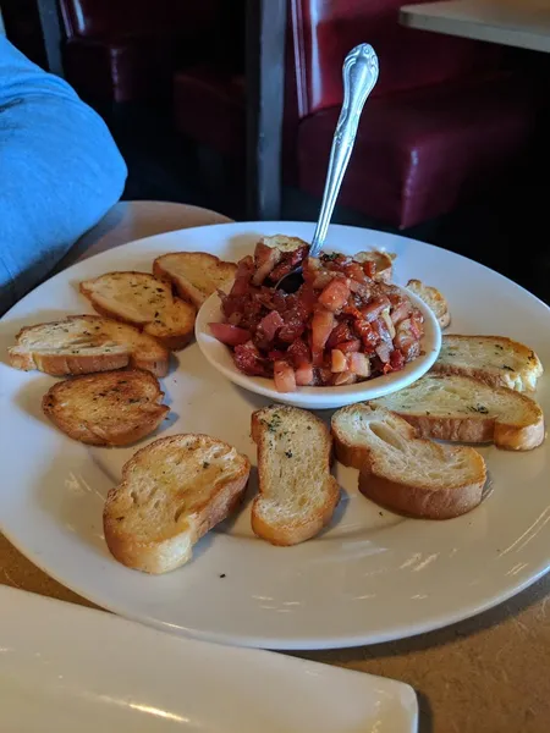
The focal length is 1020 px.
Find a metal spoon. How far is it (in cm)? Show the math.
Pixel: (341, 145)
Edges: (292, 292), (370, 45)
Span in pixels = sqrt((370 - 292)**2 + (292 - 45)**2) = 259 px
True span ~ 13.6 cm
Distance from the camera = focal length * true span / span in pixels = 1020 * 13.6 / 259 = 53.6 cm
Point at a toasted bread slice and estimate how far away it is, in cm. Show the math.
Pixel: (468, 412)
Edges: (370, 401), (543, 426)
Span in pixels = sqrt((543 - 370)**2 + (426 - 401)**2) = 175 px
True span ~ 7.9 cm
Distance from the camera = focal length * true span / span in pixels = 1020 * 7.9 / 175 = 46.0 cm
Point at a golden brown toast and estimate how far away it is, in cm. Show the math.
Pixel: (86, 347)
Edges: (10, 347), (168, 352)
Span in pixels = sqrt((168 - 10)**2 + (352 - 347)**2) = 158 px
True span ~ 7.8 cm
Distance from the camera = focal length * true span / span in pixels = 1020 * 7.8 / 158 = 50.4 cm
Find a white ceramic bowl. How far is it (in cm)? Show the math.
Pixel: (319, 393)
Edges: (204, 354), (427, 369)
Span in pixels = sqrt((427 - 204)**2 + (369 - 354)**2) = 224 px
True span ~ 10.2 cm
Distance from the camera = focal length * true span / span in pixels = 1020 * 10.2 / 224 = 46.4 cm
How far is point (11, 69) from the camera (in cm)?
65.1
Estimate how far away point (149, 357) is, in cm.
50.2
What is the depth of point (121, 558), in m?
0.397
